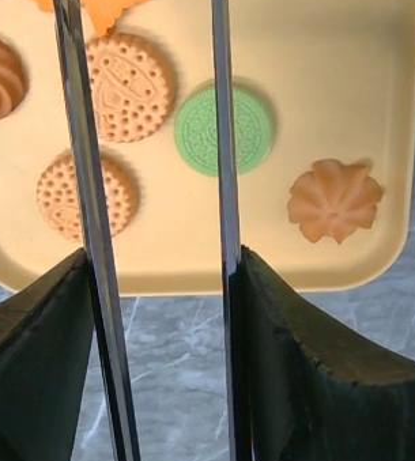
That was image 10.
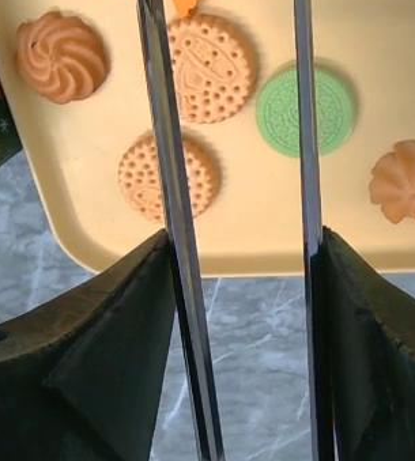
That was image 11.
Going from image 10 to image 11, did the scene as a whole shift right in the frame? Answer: yes
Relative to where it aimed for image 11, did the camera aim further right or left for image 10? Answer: right
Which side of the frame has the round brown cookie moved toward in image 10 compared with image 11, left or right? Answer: left
